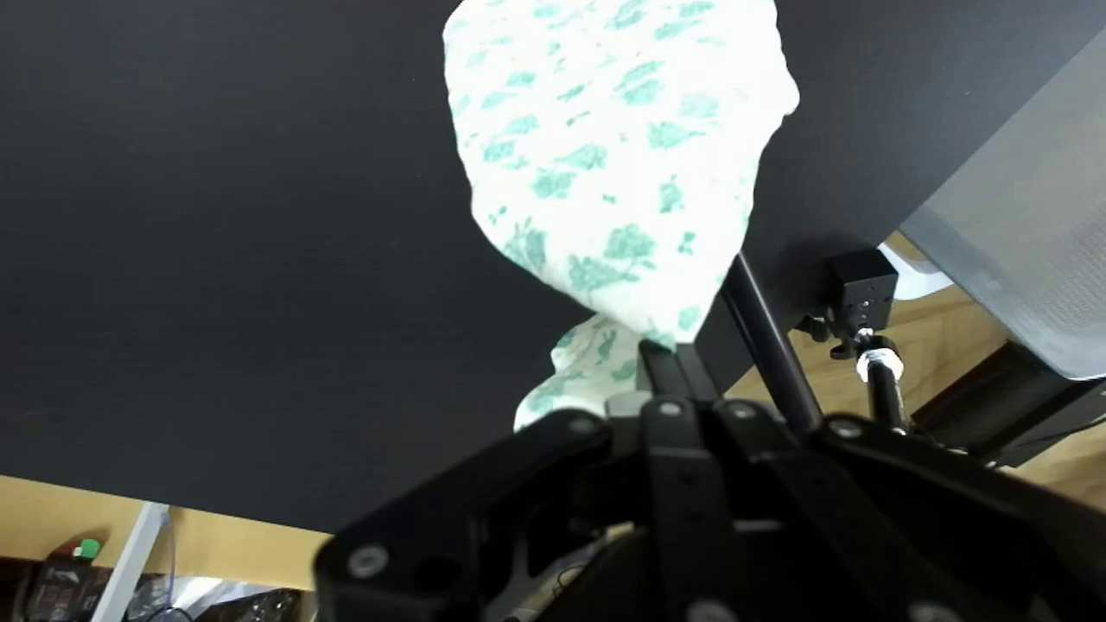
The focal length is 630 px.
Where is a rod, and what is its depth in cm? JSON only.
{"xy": [774, 345], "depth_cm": 31.0}
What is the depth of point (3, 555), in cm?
133.1
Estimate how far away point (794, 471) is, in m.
0.100
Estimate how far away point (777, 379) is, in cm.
31.9
